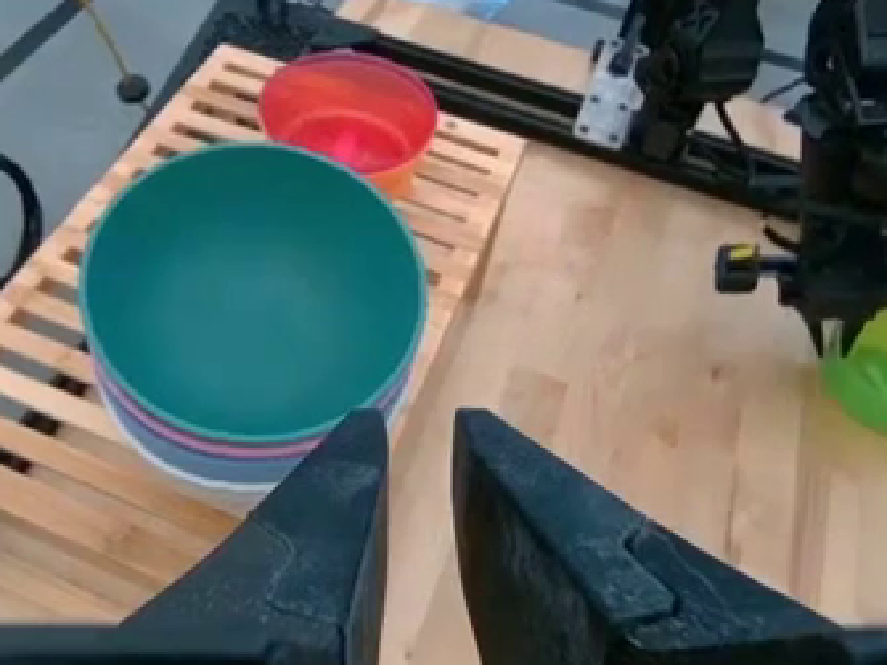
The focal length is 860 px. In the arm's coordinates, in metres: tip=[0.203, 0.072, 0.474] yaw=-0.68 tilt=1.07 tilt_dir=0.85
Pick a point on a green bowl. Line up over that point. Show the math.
Green bowl: at (252, 290)
Spot straight below the gripper: below the picture
Gap right in the picture ~ -0.046 m
Gap up in the picture ~ 0.226 m
Picture right, in the arm's axes = (cos(yaw), sin(yaw)) = (cos(-0.68), sin(-0.68)) = (0.778, -0.629)
Picture up, in the arm's axes = (-sin(yaw), cos(yaw)) = (0.629, 0.778)
Move = gap right * picture right + gap up * picture up = -0.046 * (0.778, -0.629) + 0.226 * (0.629, 0.778) = (0.106, 0.205) m
Goal = tip + move = (0.203, 0.072) + (0.106, 0.205) = (0.309, 0.277) m
Distance to move = sqrt(0.106**2 + 0.205**2) = 0.231 m
Lined up already (within 0.02 m)? 0.231 >= 0.02, so no
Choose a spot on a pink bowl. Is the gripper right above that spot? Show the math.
Pink bowl: at (146, 419)
Spot straight below the gripper: below the picture
Gap right in the picture ~ -0.081 m
Gap up in the picture ~ 0.134 m
Picture right, in the arm's axes = (cos(yaw), sin(yaw)) = (cos(-0.68), sin(-0.68)) = (0.778, -0.629)
Picture up, in the arm's axes = (-sin(yaw), cos(yaw)) = (0.629, 0.778)
Move = gap right * picture right + gap up * picture up = -0.081 * (0.778, -0.629) + 0.134 * (0.629, 0.778) = (0.021, 0.155) m
Goal = tip + move = (0.203, 0.072) + (0.021, 0.155) = (0.224, 0.227) m
Distance to move = sqrt(0.021**2 + 0.155**2) = 0.156 m
Lined up (within 0.02 m)? 0.156 >= 0.02, so no
